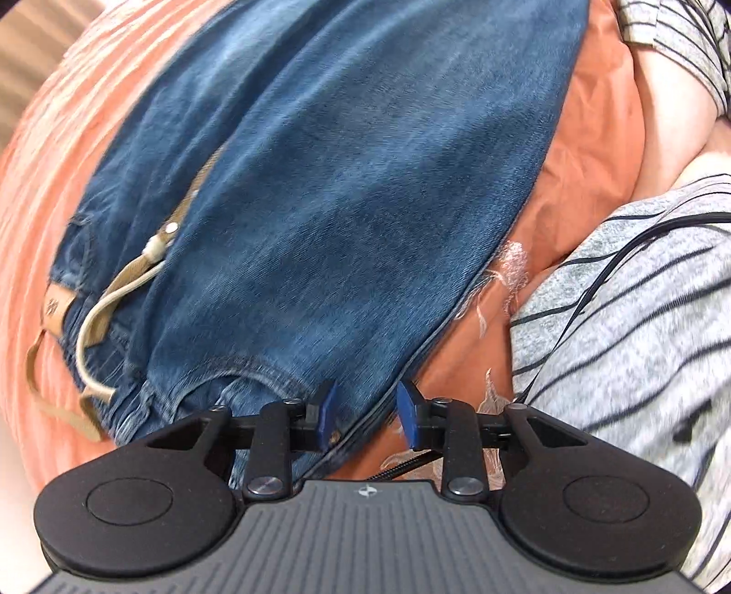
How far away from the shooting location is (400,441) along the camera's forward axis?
170 millimetres

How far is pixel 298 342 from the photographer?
18.4cm

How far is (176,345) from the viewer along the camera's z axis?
18.0cm

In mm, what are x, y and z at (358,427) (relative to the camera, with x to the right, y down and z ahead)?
(-4, 61, 169)

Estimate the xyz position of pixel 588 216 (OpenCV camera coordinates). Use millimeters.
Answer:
(131, -54, 169)

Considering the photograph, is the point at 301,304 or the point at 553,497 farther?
the point at 301,304

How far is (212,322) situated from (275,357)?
0.042m

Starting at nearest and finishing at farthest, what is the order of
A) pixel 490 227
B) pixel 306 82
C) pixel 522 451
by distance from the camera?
pixel 522 451
pixel 490 227
pixel 306 82

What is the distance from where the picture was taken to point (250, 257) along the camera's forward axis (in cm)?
18.5

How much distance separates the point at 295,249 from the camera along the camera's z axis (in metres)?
0.188

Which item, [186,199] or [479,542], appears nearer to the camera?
[479,542]

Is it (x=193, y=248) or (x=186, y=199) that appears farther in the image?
(x=186, y=199)

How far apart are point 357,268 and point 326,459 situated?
0.104 meters

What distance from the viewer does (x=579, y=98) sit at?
0.577 feet

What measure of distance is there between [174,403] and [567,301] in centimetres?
22.3

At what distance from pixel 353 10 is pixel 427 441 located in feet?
1.031

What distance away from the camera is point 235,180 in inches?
7.62

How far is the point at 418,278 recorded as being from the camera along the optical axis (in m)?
0.184

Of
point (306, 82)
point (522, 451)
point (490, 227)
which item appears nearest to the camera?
point (522, 451)

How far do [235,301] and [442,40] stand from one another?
0.239 meters

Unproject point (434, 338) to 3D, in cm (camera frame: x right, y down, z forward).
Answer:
(3.4, 1.6, 17.2)

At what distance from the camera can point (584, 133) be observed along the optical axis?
173 millimetres

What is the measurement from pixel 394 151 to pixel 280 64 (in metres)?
0.152
